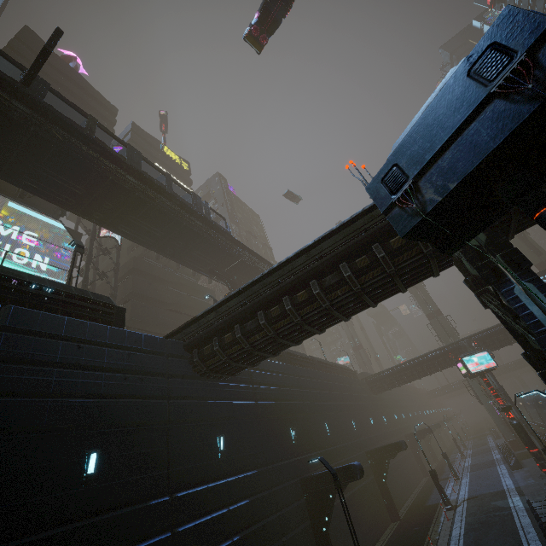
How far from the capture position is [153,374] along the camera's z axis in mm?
11555

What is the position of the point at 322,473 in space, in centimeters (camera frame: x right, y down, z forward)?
(269, 1100, 1495)

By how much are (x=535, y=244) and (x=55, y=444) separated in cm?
5487

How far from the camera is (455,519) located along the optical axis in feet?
61.1

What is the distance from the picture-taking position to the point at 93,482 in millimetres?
8180

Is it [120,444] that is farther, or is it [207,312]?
[207,312]

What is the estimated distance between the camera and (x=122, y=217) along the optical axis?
2019 centimetres

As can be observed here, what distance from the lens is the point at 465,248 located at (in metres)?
8.59

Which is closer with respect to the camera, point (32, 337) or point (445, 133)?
point (445, 133)

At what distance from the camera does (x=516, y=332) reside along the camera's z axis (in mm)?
9164

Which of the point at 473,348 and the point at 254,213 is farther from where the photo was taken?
the point at 254,213

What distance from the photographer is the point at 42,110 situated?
48.0 feet

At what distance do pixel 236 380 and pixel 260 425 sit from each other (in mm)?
2901

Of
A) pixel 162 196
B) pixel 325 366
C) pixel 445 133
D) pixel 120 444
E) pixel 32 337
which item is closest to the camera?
pixel 445 133

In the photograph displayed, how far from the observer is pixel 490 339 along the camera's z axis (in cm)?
3053

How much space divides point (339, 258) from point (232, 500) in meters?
11.0

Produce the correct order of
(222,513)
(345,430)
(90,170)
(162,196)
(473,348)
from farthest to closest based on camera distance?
(473,348)
(345,430)
(162,196)
(90,170)
(222,513)

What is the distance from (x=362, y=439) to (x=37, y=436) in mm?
25628

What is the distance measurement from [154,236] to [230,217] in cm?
3252

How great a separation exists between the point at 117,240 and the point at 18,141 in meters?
13.2

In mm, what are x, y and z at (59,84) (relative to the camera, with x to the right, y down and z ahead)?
(-26518, -23448, 33875)

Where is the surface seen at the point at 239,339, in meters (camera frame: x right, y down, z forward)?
(-1.47, 2.92, 11.91)

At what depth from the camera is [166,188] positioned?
70.0 ft
